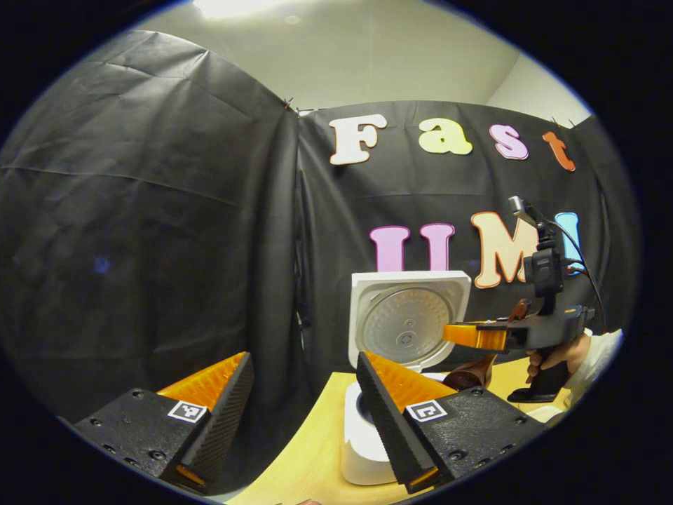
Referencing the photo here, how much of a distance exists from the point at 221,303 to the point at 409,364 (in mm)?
459

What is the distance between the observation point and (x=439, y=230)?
0.73 metres

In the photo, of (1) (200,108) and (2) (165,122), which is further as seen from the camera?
(1) (200,108)

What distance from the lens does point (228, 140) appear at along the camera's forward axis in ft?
1.63

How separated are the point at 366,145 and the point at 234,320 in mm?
888

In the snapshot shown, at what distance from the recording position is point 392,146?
32.16 inches

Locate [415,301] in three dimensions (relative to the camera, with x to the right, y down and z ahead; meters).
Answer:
(0.144, 0.099, 0.378)

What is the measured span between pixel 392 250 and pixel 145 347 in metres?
0.78

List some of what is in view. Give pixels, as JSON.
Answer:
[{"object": "yellow tabletop", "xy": [306, 463]}]

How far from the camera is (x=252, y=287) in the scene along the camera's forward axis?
61.1cm

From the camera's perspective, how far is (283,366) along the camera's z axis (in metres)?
0.67

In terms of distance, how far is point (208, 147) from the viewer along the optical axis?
1.396ft

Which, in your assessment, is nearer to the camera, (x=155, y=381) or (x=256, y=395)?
(x=155, y=381)

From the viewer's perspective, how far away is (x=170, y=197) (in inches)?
13.17

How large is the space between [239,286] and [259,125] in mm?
621

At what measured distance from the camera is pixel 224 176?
19.32 inches

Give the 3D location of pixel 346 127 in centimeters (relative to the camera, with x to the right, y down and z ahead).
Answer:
(6.7, -65.2, 88.8)

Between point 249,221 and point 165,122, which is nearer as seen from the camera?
point 165,122
